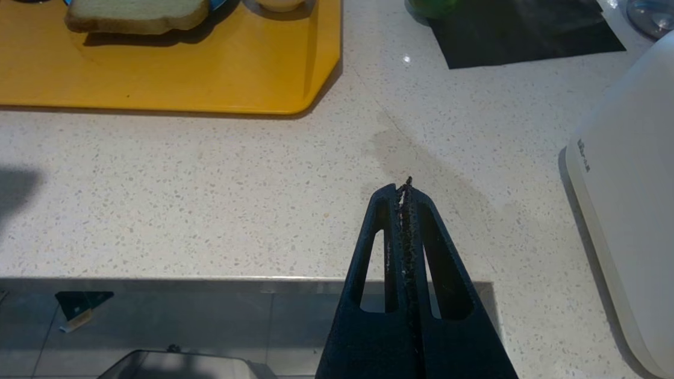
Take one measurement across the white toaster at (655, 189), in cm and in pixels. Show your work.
Actual size: about 24.6 cm
Edges: (655, 43), (655, 375)
Apparent size = 375 - 43 = 332 px
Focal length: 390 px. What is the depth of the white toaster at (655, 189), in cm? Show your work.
Distance = focal length * actual size / apparent size = 390 * 24.6 / 332 = 28.9 cm
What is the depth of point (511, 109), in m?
0.438
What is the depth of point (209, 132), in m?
0.391
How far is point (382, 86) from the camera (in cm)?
43.9
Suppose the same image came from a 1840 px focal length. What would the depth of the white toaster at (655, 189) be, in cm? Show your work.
Distance = focal length * actual size / apparent size = 1840 * 24.6 / 332 = 136.3 cm
